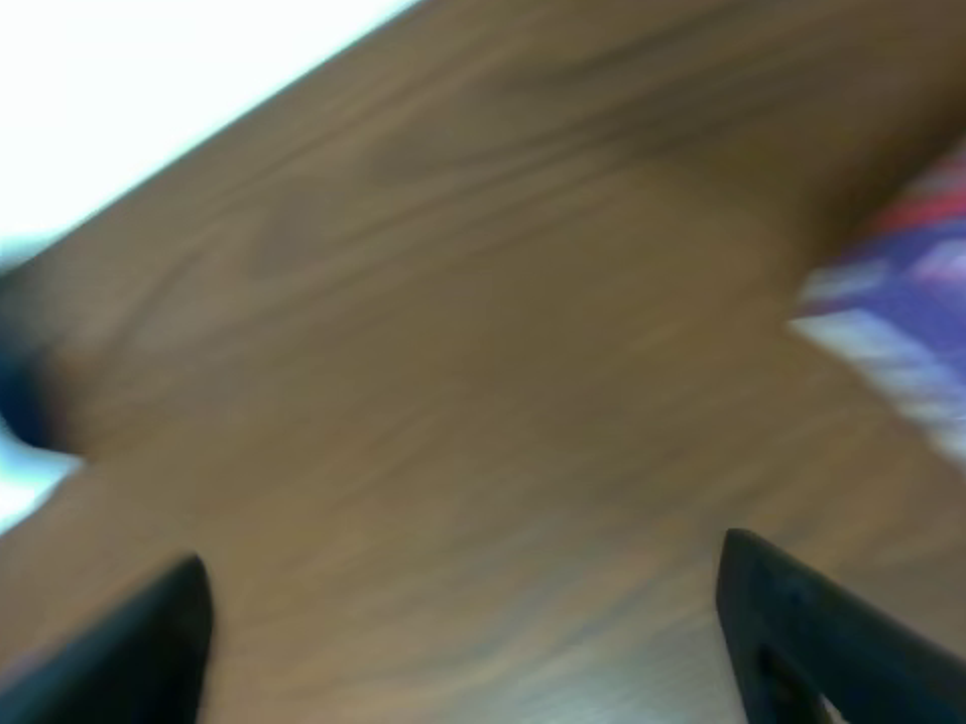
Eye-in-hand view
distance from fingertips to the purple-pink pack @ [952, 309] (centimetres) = 20.9
